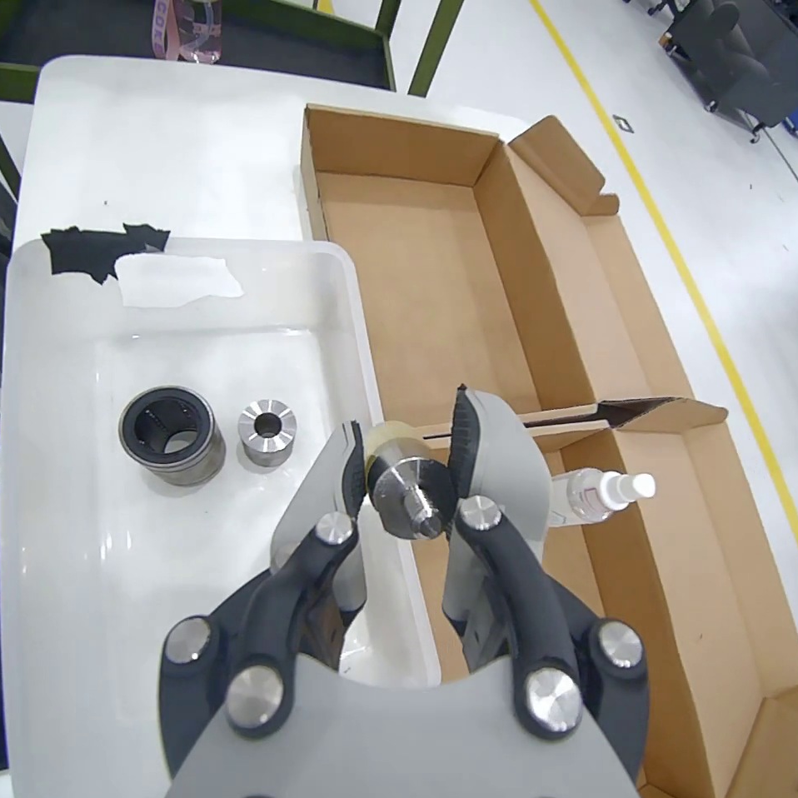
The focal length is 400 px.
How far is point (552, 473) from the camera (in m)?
0.396
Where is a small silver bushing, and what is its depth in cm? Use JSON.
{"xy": [266, 431], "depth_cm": 28.6}
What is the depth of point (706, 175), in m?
2.192
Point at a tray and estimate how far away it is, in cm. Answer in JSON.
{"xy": [112, 542], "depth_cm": 26.6}
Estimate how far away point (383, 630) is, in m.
0.278
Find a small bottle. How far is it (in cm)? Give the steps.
Location: (598, 491)
Opposite edges: (599, 469), (604, 521)
Span in pixels = √((604 - 599)² + (521 - 469)²) = 52 px
Real span ≈ 3.7 cm
Distance = focal length × real span / span in pixels = 400 × 3.7 / 52 = 28.5 cm
